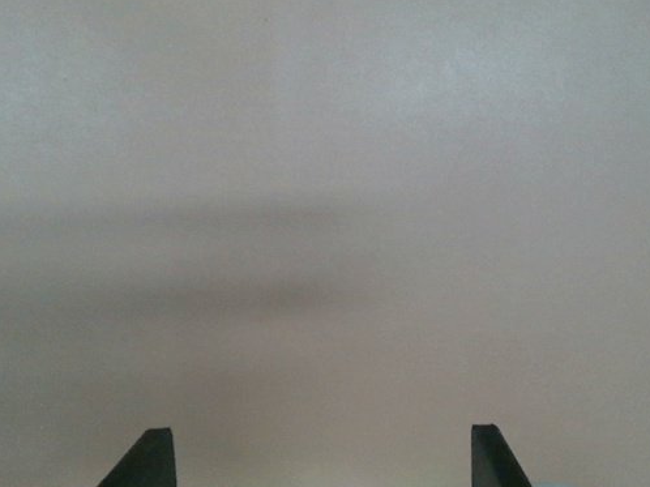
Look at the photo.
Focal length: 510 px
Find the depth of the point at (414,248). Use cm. 62.4
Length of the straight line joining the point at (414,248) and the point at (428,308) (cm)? 8.2
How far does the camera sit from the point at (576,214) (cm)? 59.6
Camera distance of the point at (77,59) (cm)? 60.8
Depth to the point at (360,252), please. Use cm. 63.1
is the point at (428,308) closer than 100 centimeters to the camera yes
